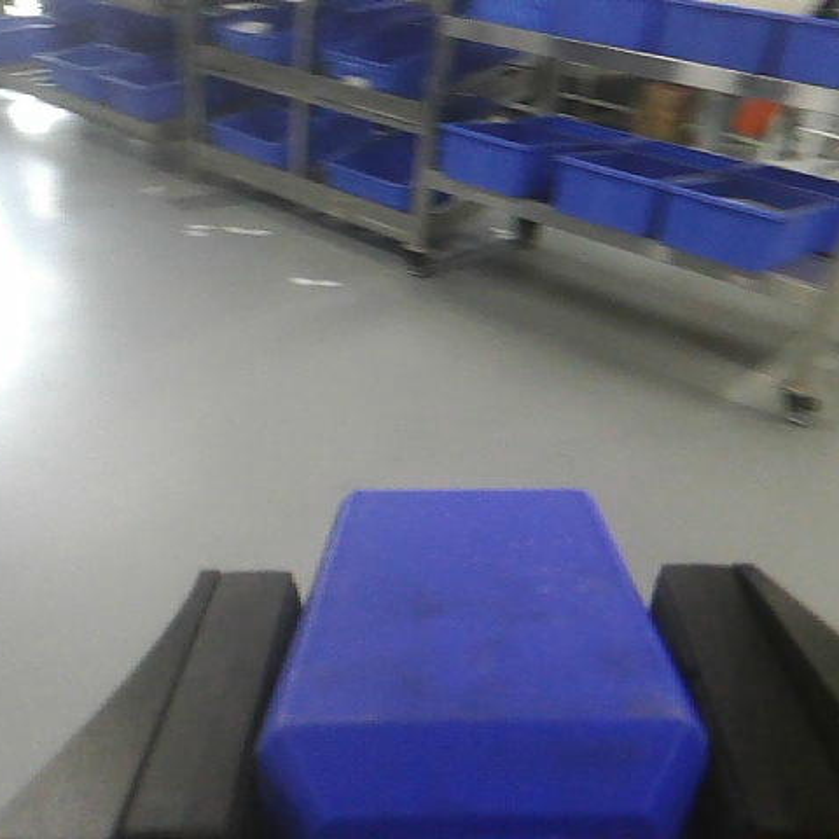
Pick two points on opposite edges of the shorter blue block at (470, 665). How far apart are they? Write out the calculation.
True size ~ 4.1 cm
Endpoints: (287, 665), (673, 665)
Size in the image = 673 - 287 = 386 px
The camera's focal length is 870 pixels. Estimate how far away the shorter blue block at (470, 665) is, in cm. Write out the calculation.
Distance from the camera = focal length * true size / size in the image = 870 * 4.1 / 386 = 9.2 cm
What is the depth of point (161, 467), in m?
1.86
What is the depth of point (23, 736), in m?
1.25
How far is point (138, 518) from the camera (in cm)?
170.3
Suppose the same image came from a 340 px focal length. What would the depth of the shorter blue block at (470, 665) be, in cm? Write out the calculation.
Distance from the camera = focal length * true size / size in the image = 340 * 4.1 / 386 = 3.6 cm
